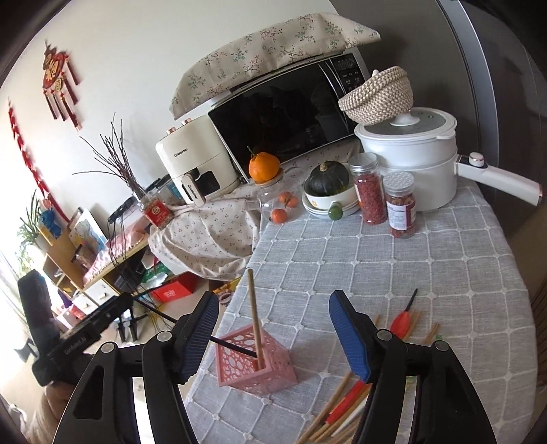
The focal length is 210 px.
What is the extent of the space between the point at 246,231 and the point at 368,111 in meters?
0.529

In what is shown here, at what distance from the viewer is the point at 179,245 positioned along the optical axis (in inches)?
29.07

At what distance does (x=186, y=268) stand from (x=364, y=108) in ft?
2.557

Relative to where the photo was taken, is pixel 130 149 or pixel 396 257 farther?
pixel 130 149

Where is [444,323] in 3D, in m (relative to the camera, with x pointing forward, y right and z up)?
(0.210, 0.242, -0.120)

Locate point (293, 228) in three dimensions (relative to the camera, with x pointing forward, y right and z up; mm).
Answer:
(535, 46, 30)

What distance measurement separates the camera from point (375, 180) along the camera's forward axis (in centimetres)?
35.1

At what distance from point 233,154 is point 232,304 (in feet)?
1.313

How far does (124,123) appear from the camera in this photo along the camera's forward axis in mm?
691

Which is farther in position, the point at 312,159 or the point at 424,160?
the point at 312,159

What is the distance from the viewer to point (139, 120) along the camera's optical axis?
0.700m

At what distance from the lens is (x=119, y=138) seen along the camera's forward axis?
2.349ft

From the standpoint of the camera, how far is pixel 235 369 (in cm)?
25.4

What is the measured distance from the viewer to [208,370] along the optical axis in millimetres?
333

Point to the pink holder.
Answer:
(255, 362)

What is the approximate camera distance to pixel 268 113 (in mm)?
489

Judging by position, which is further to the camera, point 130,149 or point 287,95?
point 130,149

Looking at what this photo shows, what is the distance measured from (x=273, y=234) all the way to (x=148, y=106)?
81.5 centimetres
